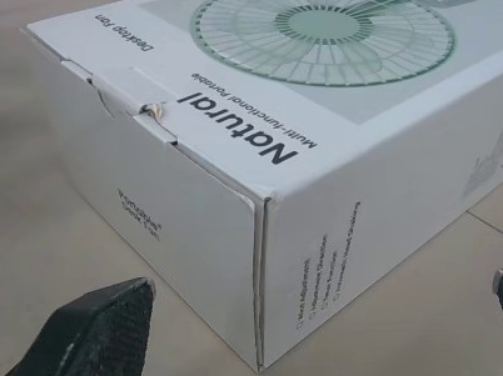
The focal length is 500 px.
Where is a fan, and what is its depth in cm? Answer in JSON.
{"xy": [308, 31], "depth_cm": 20.5}
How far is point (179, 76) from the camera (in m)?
0.175
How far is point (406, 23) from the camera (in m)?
0.215
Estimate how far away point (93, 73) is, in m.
0.176
